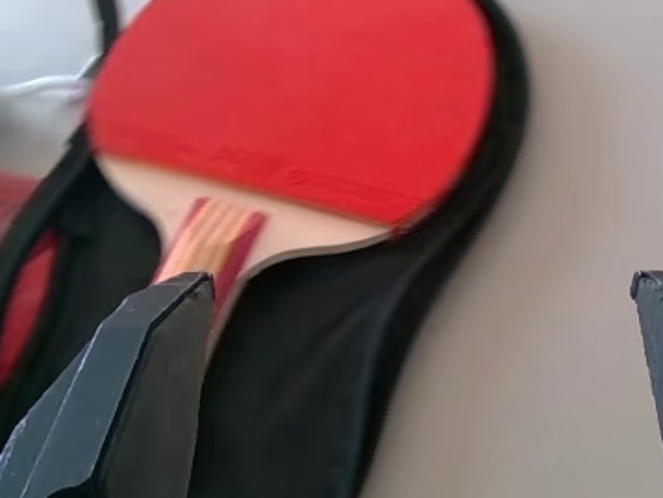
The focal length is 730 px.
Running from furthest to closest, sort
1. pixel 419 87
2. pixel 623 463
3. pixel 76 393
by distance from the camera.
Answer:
pixel 419 87, pixel 623 463, pixel 76 393

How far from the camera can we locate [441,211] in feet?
0.84

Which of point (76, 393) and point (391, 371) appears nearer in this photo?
point (76, 393)

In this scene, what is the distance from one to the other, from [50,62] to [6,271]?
12.8 centimetres

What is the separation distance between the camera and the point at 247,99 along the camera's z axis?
288 mm

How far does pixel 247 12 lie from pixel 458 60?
0.312 ft

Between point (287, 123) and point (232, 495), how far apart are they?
0.455 ft

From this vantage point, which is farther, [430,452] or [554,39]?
[554,39]

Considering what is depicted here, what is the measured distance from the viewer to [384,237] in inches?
9.91

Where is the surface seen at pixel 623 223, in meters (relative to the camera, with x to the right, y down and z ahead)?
(0.101, -0.009, 0.246)

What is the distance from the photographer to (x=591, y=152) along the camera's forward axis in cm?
26.6

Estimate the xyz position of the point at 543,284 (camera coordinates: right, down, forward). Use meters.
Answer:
(0.070, 0.012, 0.236)

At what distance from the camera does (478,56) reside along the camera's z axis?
0.29m

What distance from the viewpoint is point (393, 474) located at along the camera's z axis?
208mm

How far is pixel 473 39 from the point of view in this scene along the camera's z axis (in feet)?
0.95

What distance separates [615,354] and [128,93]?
0.21 meters

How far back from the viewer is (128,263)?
26.2cm

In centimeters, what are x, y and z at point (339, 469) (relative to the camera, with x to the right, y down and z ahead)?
(0.2, 6.3, 20.8)

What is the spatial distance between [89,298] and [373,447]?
113 mm

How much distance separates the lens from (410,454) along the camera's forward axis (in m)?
0.21

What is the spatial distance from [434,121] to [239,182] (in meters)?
0.08

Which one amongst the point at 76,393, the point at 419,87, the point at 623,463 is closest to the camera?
the point at 76,393
